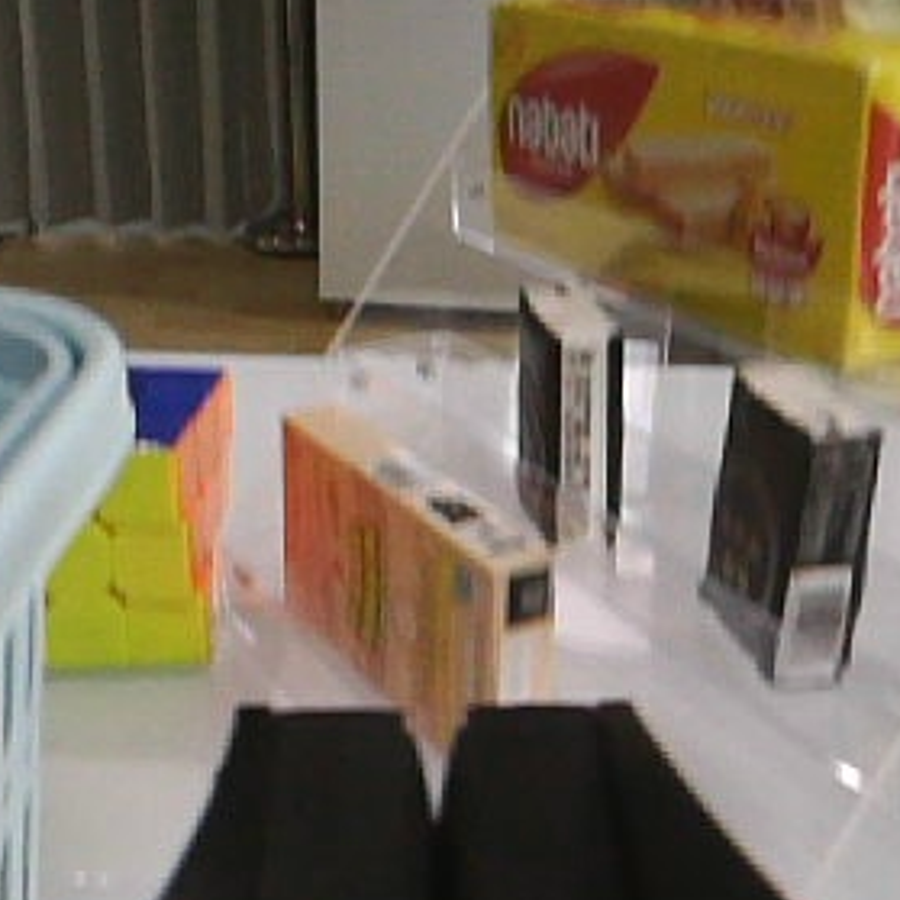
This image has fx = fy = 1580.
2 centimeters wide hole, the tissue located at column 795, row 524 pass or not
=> Nope.
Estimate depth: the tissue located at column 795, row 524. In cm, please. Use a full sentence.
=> Seen from the camera, the tissue located at column 795, row 524 lies at a depth of 43.1 centimeters.
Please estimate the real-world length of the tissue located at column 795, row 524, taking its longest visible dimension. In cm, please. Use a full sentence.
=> The physical length of the tissue located at column 795, row 524 comes to roughly 8.2 centimeters.
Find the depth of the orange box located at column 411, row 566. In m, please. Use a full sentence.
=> The z-distance from the camera to the orange box located at column 411, row 566 is 0.537 meters.
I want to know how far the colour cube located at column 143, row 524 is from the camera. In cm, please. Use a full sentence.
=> Along the camera's viewing axis, the colour cube located at column 143, row 524 is 57.6 centimeters out.
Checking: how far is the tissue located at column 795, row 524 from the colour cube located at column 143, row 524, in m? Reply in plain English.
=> Straight-line distance, the tissue located at column 795, row 524 to the colour cube located at column 143, row 524: 0.248 meters.
